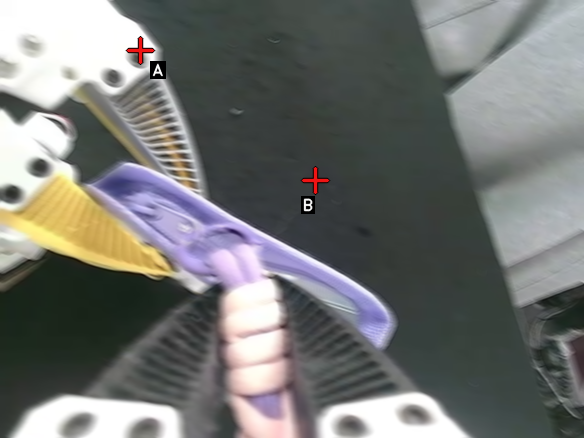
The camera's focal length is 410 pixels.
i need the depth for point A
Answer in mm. 143
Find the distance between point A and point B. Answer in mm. 237
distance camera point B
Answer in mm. 367
